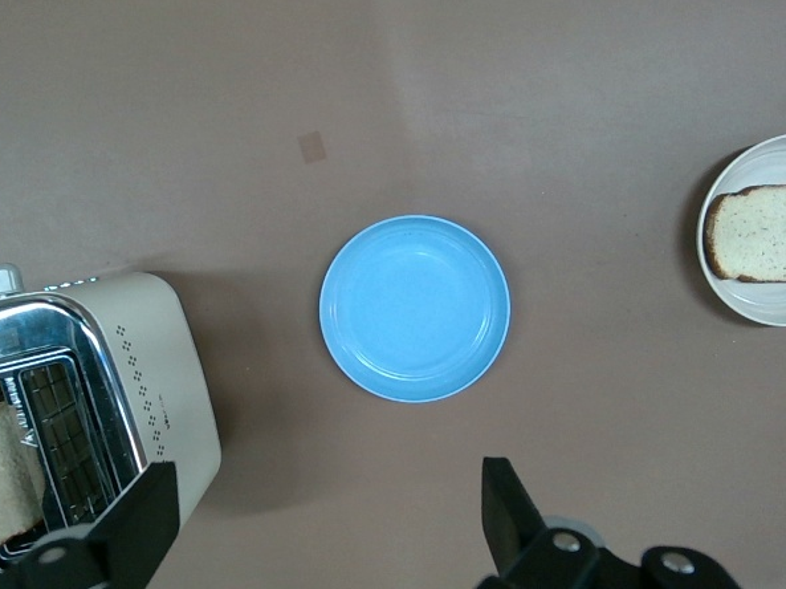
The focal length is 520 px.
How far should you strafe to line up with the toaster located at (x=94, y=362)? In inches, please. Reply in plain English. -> The side offset from the fingertips to the toaster located at (x=94, y=362) works out to 8 in to the left.
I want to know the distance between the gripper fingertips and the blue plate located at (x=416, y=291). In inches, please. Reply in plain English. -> Measured from the fingertips, the blue plate located at (x=416, y=291) is 15 in away.
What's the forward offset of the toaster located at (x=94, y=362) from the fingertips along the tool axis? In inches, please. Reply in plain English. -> Ignoring sideways offset, the toaster located at (x=94, y=362) is ahead of the fingertips along the gripper's pointing direction by 9 in.
